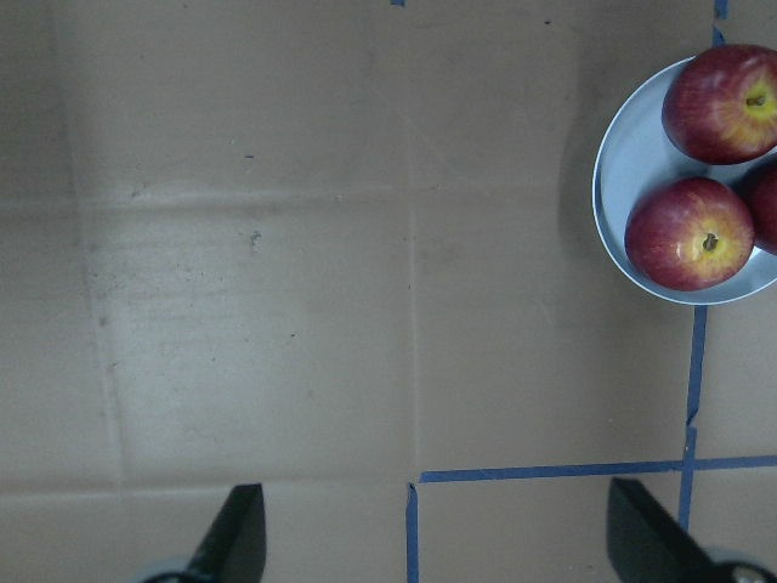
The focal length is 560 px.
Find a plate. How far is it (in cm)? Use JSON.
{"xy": [637, 158], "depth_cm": 42.3}
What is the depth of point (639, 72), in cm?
41.7
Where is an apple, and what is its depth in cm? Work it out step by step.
Location: (688, 230)
Opposite edges: (689, 177), (689, 290)
Size in pixels = 290 - 177 = 113 px
Actual size ≈ 7.7 cm
Distance = focal length × actual size / size in pixels = 560 × 7.7 / 113 = 38.2 cm
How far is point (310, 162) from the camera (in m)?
0.424
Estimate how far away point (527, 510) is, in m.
0.486
